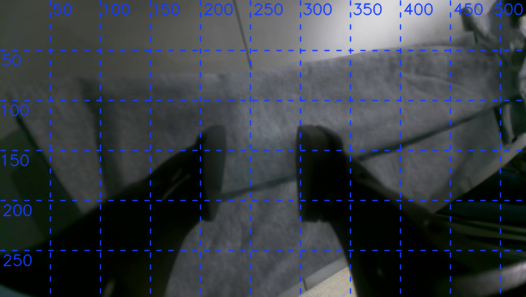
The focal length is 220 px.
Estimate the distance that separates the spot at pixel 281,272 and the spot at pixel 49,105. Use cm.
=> About 16.8 cm.
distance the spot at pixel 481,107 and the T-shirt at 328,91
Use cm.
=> About 22.9 cm.
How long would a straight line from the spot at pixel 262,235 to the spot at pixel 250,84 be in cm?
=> About 10.4 cm.
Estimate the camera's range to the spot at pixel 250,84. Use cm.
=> About 14.8 cm.
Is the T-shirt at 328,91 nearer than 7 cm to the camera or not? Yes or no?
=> No.
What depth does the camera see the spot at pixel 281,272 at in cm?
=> About 16.4 cm.
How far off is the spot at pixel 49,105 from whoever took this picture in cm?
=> About 10.3 cm.
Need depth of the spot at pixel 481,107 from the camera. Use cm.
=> About 26.5 cm.
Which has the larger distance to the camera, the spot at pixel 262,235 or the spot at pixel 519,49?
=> The spot at pixel 519,49.
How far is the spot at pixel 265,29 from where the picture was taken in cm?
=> About 16.9 cm.
